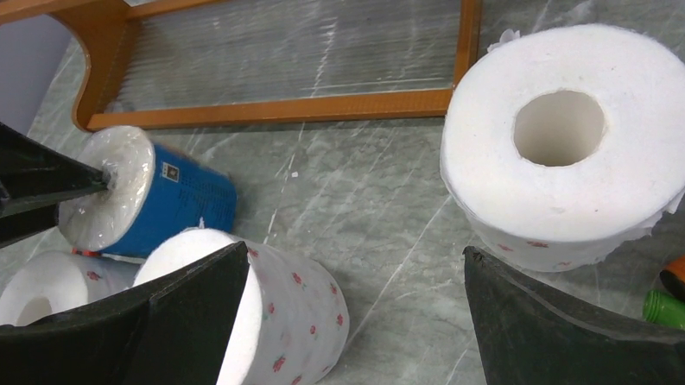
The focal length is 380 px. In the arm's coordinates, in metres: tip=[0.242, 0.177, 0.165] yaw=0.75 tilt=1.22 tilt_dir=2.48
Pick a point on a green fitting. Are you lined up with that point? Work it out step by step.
Green fitting: at (666, 311)
Going straight down, the gripper lands at: (440, 289)
Error right in the picture ≈ 0.135 m
Error up in the picture ≈ -0.019 m
Picture right, in the arm's axes = (cos(yaw), sin(yaw)) = (cos(0.75), sin(0.75)) = (0.732, 0.682)
Picture up, in the arm's axes = (-sin(yaw), cos(yaw)) = (-0.682, 0.732)
Move = error right × picture right + error up × picture up = 0.135 × (0.732, 0.682) + (-0.019) × (-0.682, 0.732) = (0.112, 0.078) m
New position = tip + move = (0.242, 0.177) + (0.112, 0.078) = (0.354, 0.255) m
Length of the move = √(0.112² + 0.078²) = 0.136 m
Lined up (within 0.02 m)? 0.136 ≥ 0.02, so no
